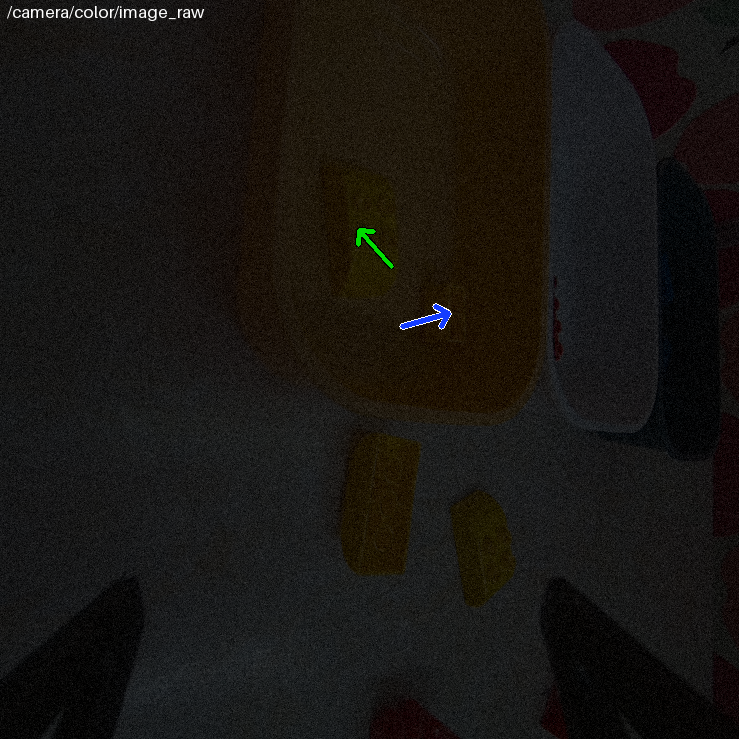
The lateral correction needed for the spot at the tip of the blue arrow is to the right.
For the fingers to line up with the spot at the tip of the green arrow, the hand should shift 0.5 inches to the right.
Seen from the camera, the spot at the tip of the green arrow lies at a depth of 8.0 inches.
